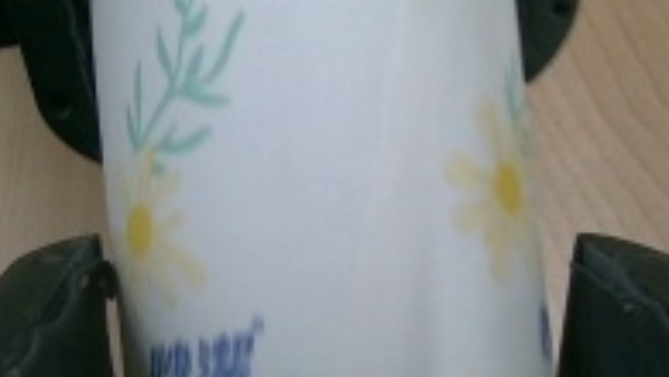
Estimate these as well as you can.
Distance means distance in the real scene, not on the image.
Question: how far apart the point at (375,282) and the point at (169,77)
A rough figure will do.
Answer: 3 cm.

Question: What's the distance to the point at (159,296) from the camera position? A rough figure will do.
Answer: 7 cm.

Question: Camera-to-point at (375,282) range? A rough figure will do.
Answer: 7 cm.

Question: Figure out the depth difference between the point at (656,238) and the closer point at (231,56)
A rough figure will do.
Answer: 13 cm.

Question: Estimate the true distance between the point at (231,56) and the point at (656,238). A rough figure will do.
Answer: 17 cm.

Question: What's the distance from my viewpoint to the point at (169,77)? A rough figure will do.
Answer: 7 cm.

